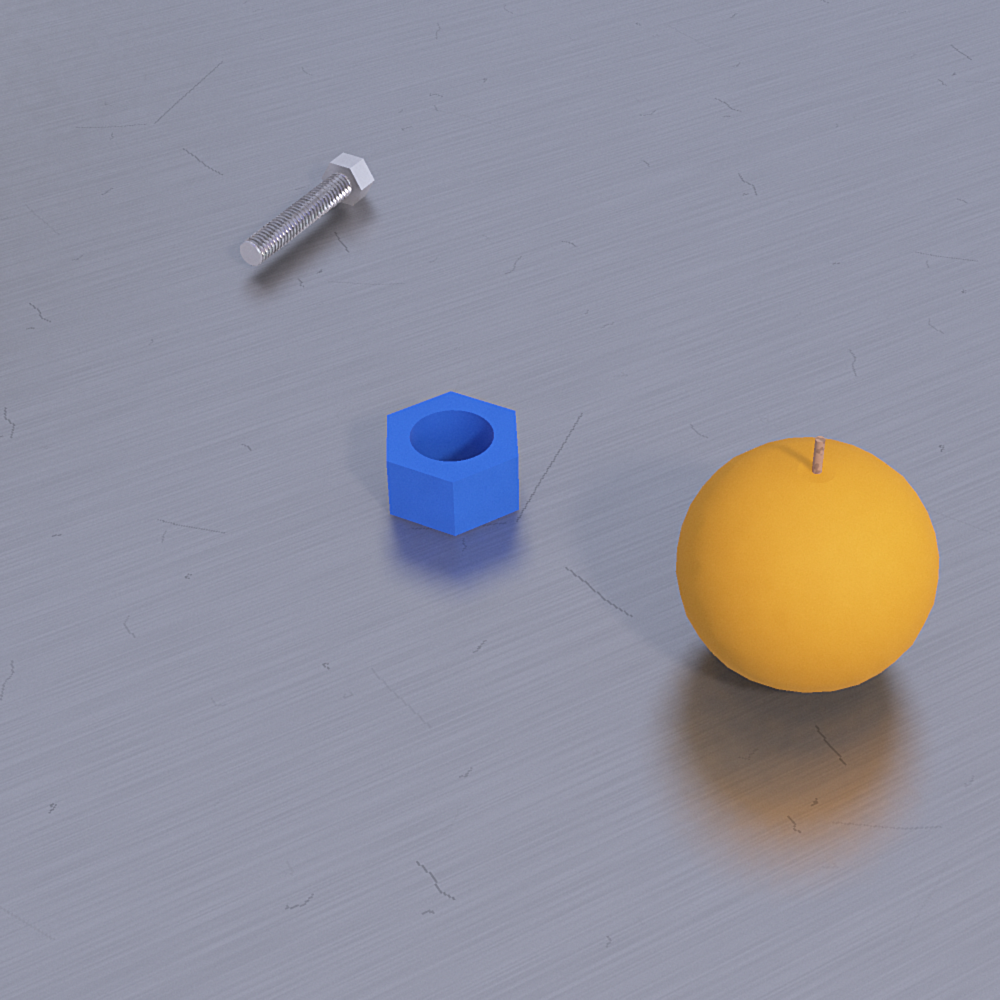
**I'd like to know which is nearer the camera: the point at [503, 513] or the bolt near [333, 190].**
The point at [503, 513]

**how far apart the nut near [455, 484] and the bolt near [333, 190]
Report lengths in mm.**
189 mm

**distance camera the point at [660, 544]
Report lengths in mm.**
554 mm

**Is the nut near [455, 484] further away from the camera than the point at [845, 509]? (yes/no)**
Yes

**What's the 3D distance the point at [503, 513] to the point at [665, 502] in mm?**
49 mm

